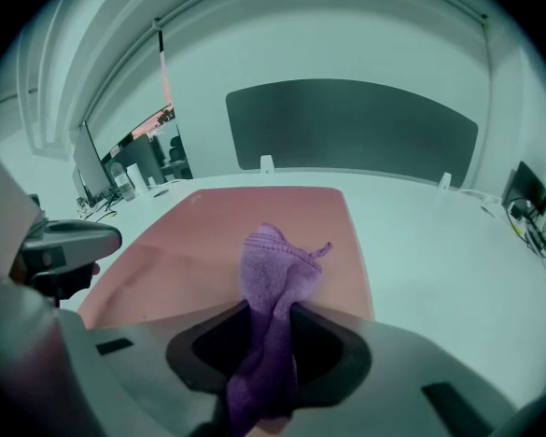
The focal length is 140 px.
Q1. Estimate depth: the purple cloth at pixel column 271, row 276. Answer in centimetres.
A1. It's about 9.3 centimetres away.

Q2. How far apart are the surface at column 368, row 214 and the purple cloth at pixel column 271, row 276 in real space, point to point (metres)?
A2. Around 0.206 metres, point to point.

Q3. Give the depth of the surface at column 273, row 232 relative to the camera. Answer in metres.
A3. Looks like 0.122 metres.

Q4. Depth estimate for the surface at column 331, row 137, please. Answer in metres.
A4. Approximately 0.336 metres.

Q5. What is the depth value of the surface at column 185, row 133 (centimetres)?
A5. It's 66.8 centimetres away.

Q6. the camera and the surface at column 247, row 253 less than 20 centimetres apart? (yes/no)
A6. Yes.

